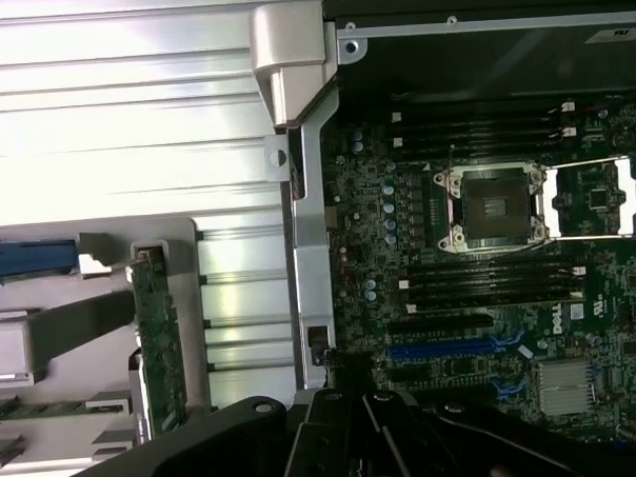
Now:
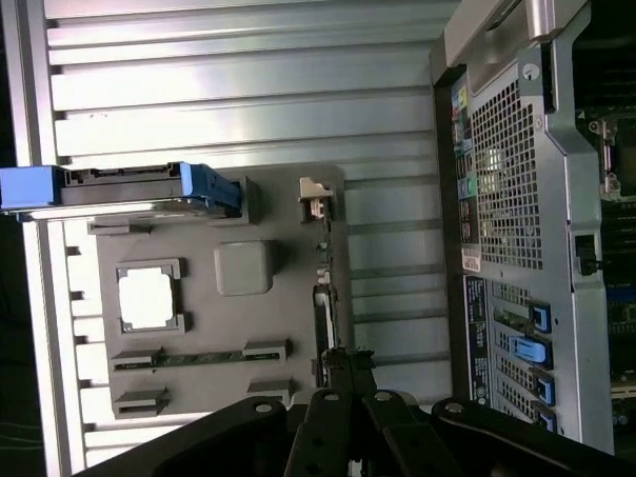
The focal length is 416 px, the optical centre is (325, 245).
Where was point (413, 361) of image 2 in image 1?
hidden
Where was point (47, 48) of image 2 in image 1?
out of view
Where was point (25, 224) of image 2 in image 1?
out of view
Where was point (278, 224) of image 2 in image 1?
hidden
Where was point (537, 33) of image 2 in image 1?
[278, 121]
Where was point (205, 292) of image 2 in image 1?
hidden
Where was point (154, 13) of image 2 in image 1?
[6, 64]
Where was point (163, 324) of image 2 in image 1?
[12, 375]
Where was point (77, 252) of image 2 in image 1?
out of view
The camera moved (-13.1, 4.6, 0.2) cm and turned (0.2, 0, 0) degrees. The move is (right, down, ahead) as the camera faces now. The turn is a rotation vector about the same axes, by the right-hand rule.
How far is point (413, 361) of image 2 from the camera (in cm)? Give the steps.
In image 1: hidden, so can't triangulate
Depth ≈ 37.1 cm
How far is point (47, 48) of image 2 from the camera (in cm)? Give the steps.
In image 1: out of view, so can't triangulate
Depth ≈ 36.7 cm
